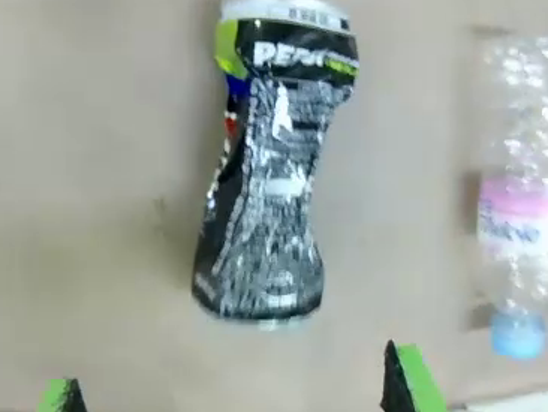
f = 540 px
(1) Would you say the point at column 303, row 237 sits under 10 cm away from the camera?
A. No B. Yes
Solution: A. No
